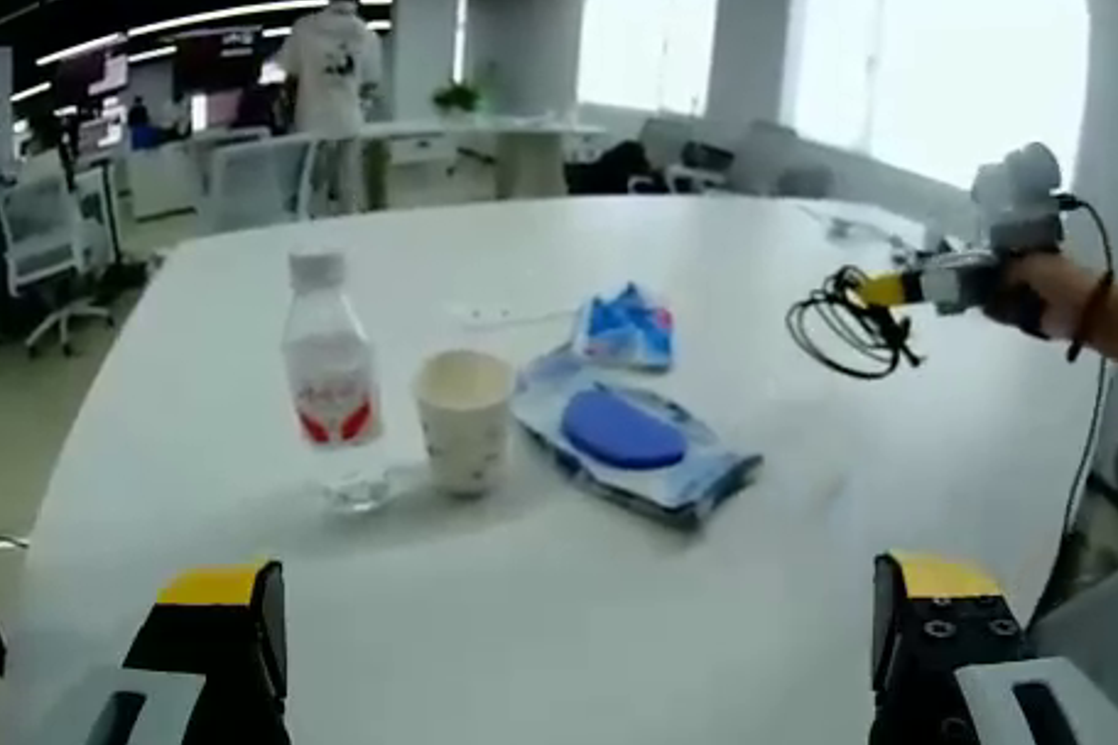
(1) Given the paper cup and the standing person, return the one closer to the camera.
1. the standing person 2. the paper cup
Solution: 2. the paper cup
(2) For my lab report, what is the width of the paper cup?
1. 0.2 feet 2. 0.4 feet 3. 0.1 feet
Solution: 1. 0.2 feet
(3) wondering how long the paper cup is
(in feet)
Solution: 0.3 feet
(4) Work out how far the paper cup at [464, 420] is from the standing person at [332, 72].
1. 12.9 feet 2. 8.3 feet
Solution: 2. 8.3 feet
